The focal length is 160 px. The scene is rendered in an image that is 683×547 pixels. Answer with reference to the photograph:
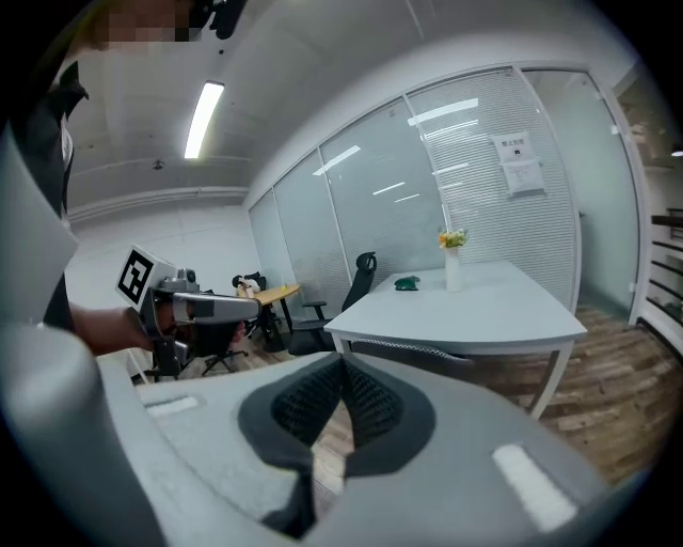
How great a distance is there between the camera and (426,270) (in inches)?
51.65

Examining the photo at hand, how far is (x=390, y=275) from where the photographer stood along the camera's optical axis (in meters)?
1.573

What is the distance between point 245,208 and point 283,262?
159.3 centimetres

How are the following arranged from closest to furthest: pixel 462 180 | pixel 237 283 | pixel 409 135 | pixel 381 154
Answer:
pixel 462 180
pixel 409 135
pixel 381 154
pixel 237 283

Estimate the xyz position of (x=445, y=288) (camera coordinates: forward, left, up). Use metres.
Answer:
(0.818, -0.576, -0.091)

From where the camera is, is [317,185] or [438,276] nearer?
[438,276]

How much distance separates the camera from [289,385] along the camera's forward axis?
0.062 metres

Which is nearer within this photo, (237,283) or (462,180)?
(462,180)

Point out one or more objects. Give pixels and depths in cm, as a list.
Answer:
- vase (454, 272): 72.9 cm

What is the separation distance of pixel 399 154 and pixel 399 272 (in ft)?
3.666

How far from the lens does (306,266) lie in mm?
2256

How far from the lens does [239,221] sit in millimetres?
2821

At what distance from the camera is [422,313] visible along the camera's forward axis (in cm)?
64.6

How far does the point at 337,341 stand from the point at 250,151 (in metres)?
3.789

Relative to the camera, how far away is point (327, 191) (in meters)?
1.747

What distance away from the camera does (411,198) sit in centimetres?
127.1

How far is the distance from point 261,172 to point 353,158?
1919mm

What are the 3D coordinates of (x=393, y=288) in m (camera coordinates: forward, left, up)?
(1.073, -0.339, -0.111)
